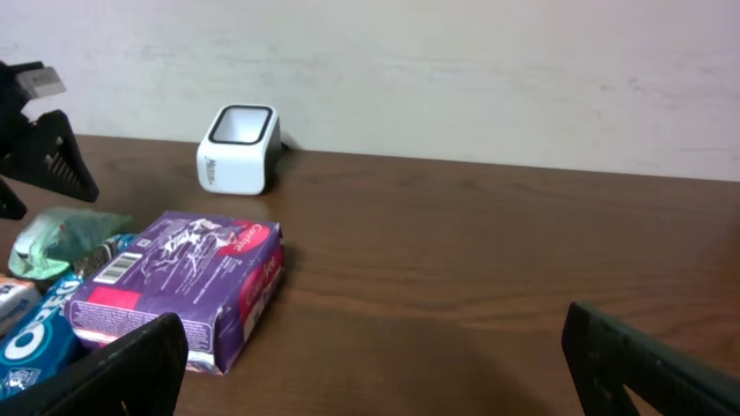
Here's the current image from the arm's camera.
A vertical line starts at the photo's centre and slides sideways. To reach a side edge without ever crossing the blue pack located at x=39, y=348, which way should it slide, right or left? right
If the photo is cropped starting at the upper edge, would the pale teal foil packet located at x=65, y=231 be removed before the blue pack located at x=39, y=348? yes
